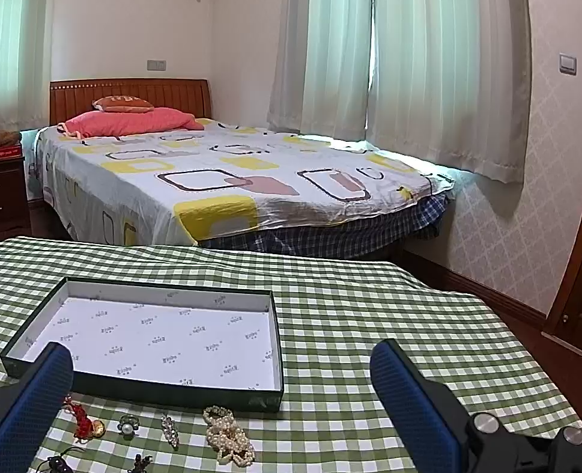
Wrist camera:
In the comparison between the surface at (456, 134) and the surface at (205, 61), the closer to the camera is the surface at (456, 134).
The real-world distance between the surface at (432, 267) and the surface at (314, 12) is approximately 1.60 m.
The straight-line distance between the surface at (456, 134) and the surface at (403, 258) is 0.75 m.
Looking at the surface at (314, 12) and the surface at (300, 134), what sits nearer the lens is the surface at (314, 12).
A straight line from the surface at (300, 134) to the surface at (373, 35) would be 0.79 m long.
